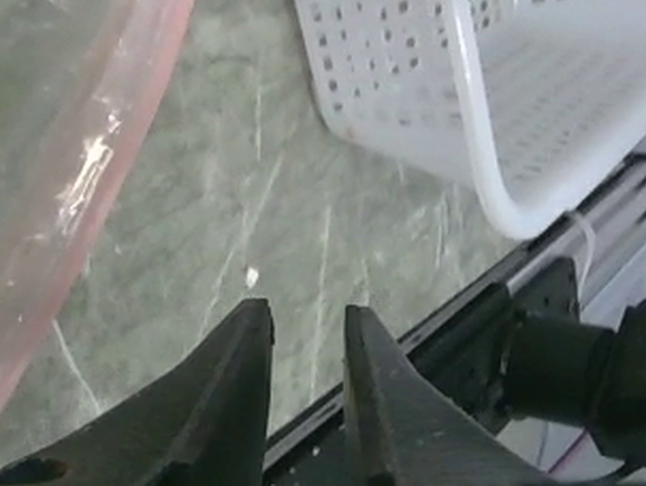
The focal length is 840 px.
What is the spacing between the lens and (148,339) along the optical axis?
12.41 inches

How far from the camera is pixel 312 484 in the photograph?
0.392 m

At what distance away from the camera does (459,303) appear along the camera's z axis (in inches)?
19.10

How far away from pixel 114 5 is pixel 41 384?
5.22 inches

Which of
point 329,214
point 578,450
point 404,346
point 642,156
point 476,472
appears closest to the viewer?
point 476,472

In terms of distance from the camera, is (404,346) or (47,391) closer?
(47,391)

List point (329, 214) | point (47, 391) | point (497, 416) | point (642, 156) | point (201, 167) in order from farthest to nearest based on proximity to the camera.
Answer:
point (642, 156) → point (497, 416) → point (329, 214) → point (201, 167) → point (47, 391)

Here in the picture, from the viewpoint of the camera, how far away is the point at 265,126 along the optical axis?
35.3cm

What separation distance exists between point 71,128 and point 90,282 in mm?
54

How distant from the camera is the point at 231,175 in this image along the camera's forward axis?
341 mm

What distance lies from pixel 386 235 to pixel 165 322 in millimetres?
145

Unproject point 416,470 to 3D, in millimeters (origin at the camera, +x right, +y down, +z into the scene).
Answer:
(9, 21, 77)

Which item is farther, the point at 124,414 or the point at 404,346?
the point at 404,346

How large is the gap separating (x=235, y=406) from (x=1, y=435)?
8.02 inches

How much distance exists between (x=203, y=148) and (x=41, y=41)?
3.06 inches

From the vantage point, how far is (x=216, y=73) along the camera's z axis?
0.330m

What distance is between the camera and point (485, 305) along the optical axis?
497mm

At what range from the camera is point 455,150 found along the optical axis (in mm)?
305

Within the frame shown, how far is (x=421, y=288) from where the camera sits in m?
0.455

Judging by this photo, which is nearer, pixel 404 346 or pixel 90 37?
pixel 90 37

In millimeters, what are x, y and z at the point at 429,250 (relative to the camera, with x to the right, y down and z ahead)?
(59, 4, 460)

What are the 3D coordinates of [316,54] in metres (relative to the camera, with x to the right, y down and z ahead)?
(-0.003, -0.082, 0.361)

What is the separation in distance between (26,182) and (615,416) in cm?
32.3
